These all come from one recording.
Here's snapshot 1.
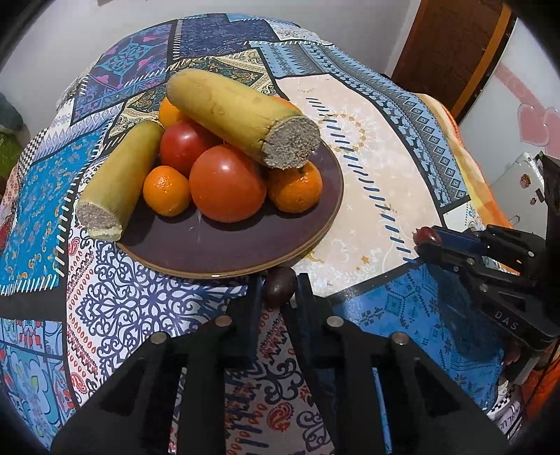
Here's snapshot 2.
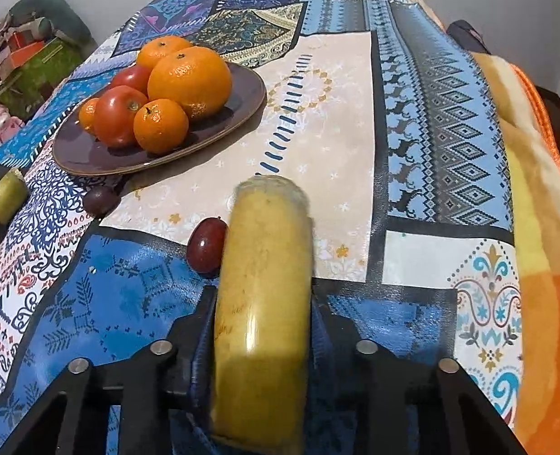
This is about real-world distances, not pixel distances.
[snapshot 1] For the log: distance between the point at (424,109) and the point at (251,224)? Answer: 26.4 cm
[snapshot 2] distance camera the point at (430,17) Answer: 25.6 cm
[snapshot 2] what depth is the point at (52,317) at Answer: 11.4 cm
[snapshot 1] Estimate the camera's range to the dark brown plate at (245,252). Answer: 12.1 cm
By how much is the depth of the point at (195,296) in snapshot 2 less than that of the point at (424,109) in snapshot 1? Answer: 8.3 cm
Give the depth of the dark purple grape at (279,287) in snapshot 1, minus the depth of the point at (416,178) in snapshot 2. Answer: -2.2 cm
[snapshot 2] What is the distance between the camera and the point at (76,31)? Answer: 93.5 cm
